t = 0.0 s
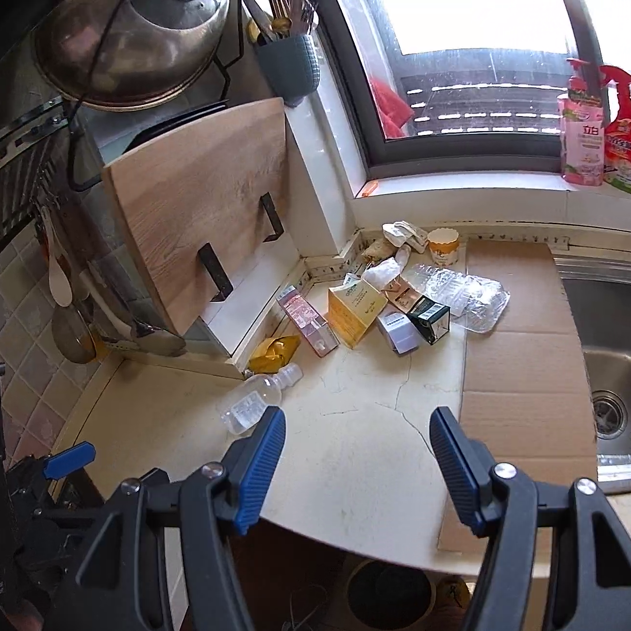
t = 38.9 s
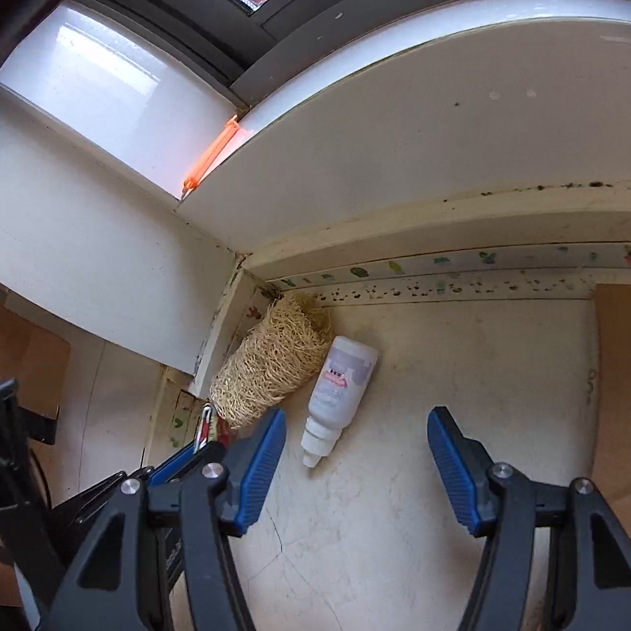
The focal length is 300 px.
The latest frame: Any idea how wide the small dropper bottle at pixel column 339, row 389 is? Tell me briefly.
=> Width-wise, the small dropper bottle at pixel column 339, row 389 comes in at 2.4 centimetres.
